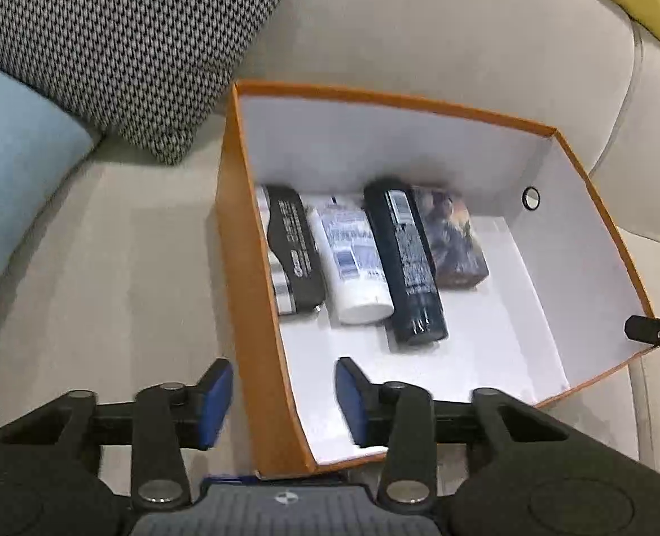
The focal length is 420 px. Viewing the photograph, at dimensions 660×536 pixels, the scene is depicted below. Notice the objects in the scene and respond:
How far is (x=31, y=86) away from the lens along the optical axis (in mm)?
240

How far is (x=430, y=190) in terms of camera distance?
339mm

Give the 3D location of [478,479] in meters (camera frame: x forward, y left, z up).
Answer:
(0.061, -0.026, -0.035)

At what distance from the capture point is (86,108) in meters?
0.27

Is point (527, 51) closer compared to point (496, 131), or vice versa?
point (496, 131)

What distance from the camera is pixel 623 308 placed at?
0.866 feet

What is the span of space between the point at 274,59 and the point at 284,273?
0.793ft

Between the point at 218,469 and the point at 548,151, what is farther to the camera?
the point at 548,151

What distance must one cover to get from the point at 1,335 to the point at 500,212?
0.43m

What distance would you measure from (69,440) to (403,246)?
0.26 metres

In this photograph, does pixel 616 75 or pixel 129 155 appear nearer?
pixel 129 155

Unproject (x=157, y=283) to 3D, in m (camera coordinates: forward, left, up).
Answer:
(0.266, 0.116, -0.011)

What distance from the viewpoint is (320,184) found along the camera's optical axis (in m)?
0.31

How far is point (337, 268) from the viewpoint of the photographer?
0.28 m

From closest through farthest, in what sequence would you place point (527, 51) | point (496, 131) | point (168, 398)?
point (168, 398) → point (496, 131) → point (527, 51)

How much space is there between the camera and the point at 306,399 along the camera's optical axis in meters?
0.25

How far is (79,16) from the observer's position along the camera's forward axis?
8.87 inches

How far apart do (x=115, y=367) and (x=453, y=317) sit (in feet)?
0.79

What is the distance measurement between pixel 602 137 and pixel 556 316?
0.30 meters

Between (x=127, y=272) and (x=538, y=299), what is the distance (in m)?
0.34

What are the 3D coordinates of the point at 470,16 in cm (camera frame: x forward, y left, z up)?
(36.5, -15.4, 26.1)

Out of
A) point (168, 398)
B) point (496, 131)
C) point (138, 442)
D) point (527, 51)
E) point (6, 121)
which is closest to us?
point (138, 442)

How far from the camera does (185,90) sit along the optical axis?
0.28m
